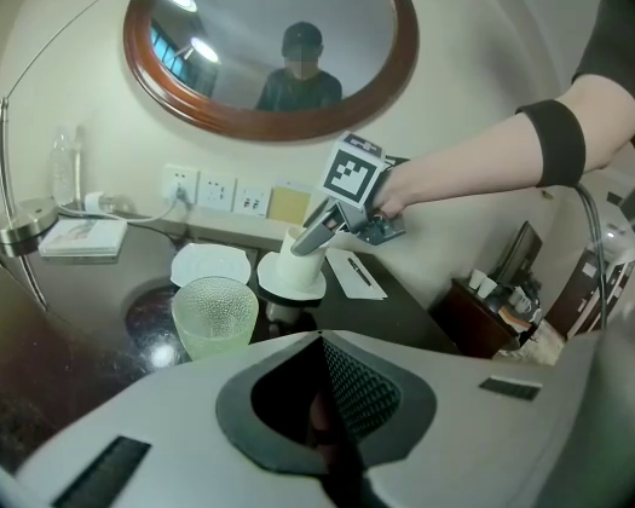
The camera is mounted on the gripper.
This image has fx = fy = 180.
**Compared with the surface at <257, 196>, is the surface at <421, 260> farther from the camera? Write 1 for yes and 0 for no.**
1

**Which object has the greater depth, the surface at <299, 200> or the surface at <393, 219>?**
The surface at <299, 200>.

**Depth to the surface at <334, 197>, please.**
232 mm.

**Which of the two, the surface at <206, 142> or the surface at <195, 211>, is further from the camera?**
The surface at <195, 211>.

